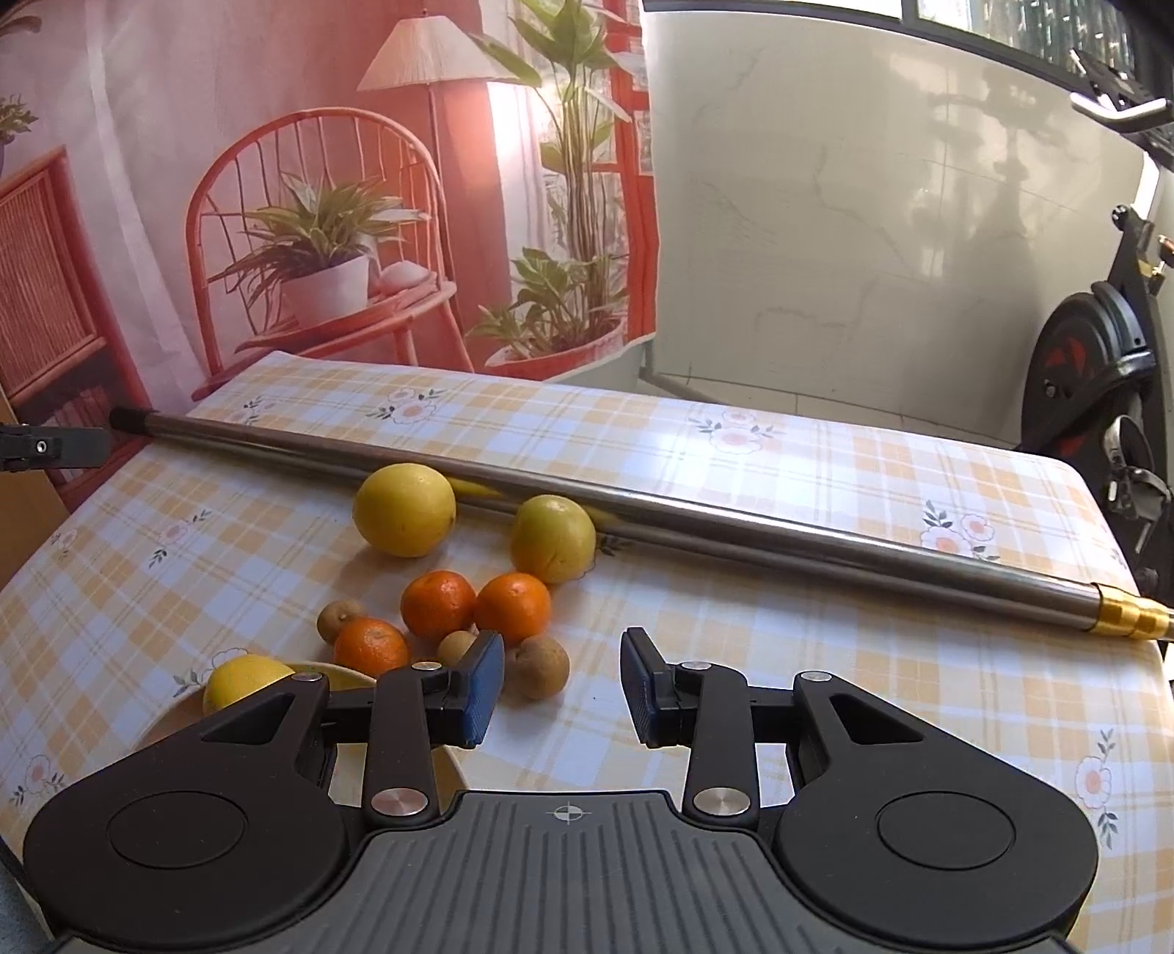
Input: gripper aperture needed for the yellow-green fruit @ (x=405, y=508)? In cm, please. Return JSON.
Output: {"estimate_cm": 5.7}
Input: How far back from the lens is the yellow-green fruit @ (x=405, y=508)? In cm, please. Return JSON.
Output: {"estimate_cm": 29.0}
Input: Out of the small brown fruit @ (x=336, y=614) and the long steel pole, which one is the farther away? Return JSON.
Output: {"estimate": "long steel pole"}
Input: distance the long steel pole @ (x=633, y=514) and the yellow-green fruit @ (x=405, y=508)
In cm, please. Return JSON.
Output: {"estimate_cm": 12.4}
